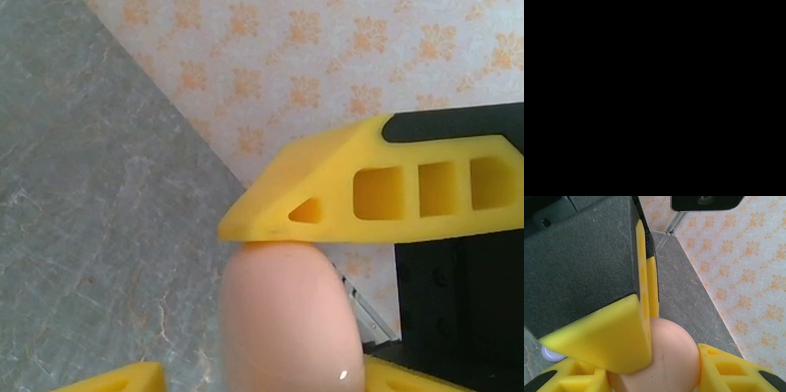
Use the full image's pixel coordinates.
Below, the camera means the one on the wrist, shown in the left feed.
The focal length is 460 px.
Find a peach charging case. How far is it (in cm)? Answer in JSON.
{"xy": [290, 364], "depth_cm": 7.1}
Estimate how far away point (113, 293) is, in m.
0.442
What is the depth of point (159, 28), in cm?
74.1
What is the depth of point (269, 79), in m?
0.717
